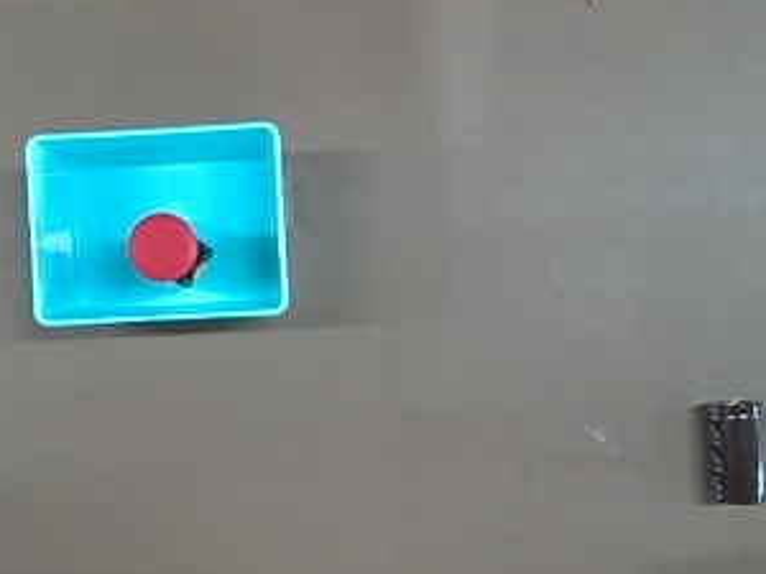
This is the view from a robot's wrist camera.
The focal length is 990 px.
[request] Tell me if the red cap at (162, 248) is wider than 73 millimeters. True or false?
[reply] False.
